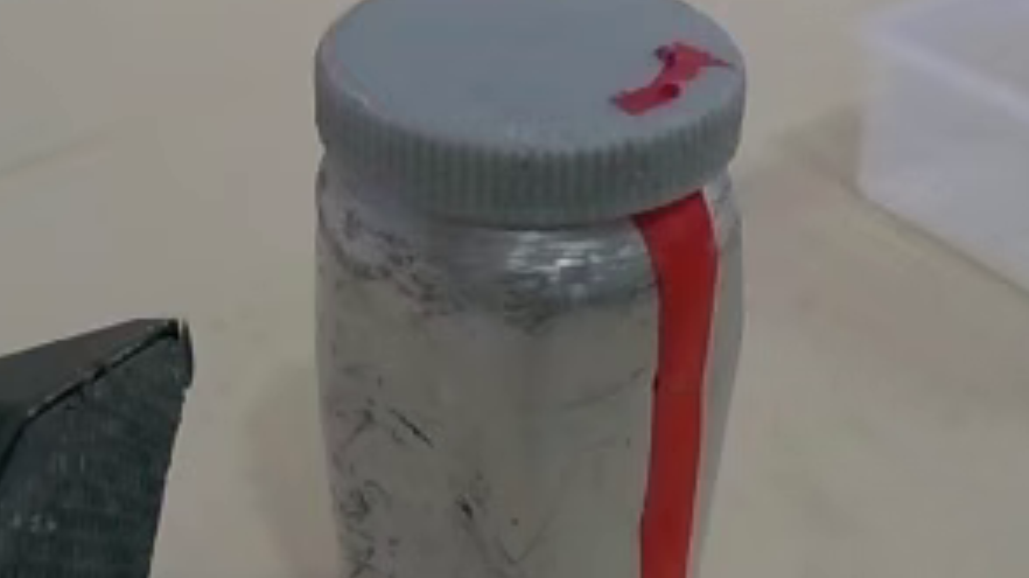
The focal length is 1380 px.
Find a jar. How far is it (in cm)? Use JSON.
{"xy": [523, 429], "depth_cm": 15.5}
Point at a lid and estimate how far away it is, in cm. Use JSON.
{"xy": [530, 85], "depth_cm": 14.9}
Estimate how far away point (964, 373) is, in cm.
28.0
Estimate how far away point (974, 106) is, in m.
0.313
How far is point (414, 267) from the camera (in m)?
0.149
